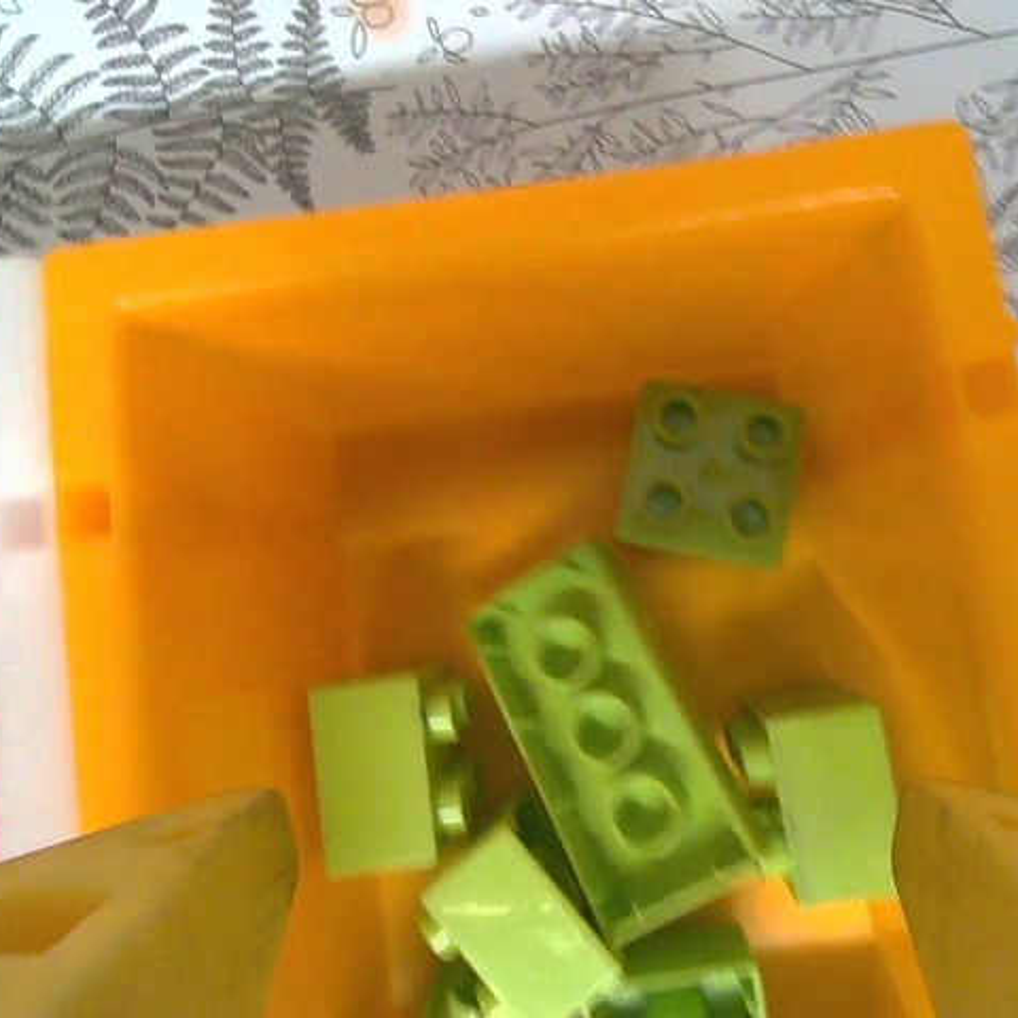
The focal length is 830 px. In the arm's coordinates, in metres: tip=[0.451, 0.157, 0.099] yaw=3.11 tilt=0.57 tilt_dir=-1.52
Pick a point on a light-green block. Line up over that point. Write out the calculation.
Light-green block: pixel (497, 913)
Where the gripper would land: (607, 756)
Offset right in the image ≈ -0.018 m
Offset up in the image ≈ -0.026 m
Image right, in the arm's axes = (cos(yaw), sin(yaw)) = (cos(3.11), sin(3.11)) = (-1.000, 0.032)
Image up, in the arm's axes = (-sin(yaw), cos(yaw)) = (-0.032, -1.000)
Move = offset right × image right + offset up × image up = -0.018 × (-1.000, 0.032) + (-0.026) × (-0.032, -1.000) = (0.019, 0.025) m
New position = tip + move = (0.451, 0.157) + (0.019, 0.025) = (0.470, 0.182) m
Length of the move = √(0.019² + 0.025²) = 0.031 m
Lined up already (within 0.02 m)? 0.031 ≥ 0.02, so no
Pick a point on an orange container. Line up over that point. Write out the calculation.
Orange container: pixel (331, 423)
Where the gripper would land: (607, 756)
Offset right in the image ≈ -0.052 m
Offset up in the image ≈ 0.061 m
Image right, in the arm's axes = (cos(yaw), sin(yaw)) = (cos(3.11), sin(3.11)) = (-1.000, 0.032)
Image up, in the arm's axes = (-sin(yaw), cos(yaw)) = (-0.032, -1.000)
Move = offset right × image right + offset up × image up = -0.052 × (-1.000, 0.032) + 0.061 × (-0.032, -1.000) = (0.050, -0.063) m
New position = tip + move = (0.451, 0.157) + (0.050, -0.063) = (0.501, 0.094) m
Length of the move = √(0.050² + (-0.063)²) = 0.080 m
Lined up already (within 0.02 m)? 0.080 ≥ 0.02, so no
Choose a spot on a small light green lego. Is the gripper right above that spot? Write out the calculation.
Small light green lego: pixel (713, 467)
Where the gripper would land: (607, 756)
Offset right in the image ≈ 0.020 m
Offset up in the image ≈ 0.051 m
Image right, in the arm's axes = (cos(yaw), sin(yaw)) = (cos(3.11), sin(3.11)) = (-1.000, 0.032)
Image up, in the arm's axes = (-sin(yaw), cos(yaw)) = (-0.032, -1.000)
Move = offset right × image right + offset up × image up = 0.020 × (-1.000, 0.032) + 0.051 × (-0.032, -1.000) = (-0.022, -0.050) m
New position = tip + move = (0.451, 0.157) + (-0.022, -0.050) = (0.429, 0.107) m
Length of the move = √((-0.022)² + (-0.050)²) = 0.055 m
Lined up (within 0.02 m)? 0.055 ≥ 0.02, so no
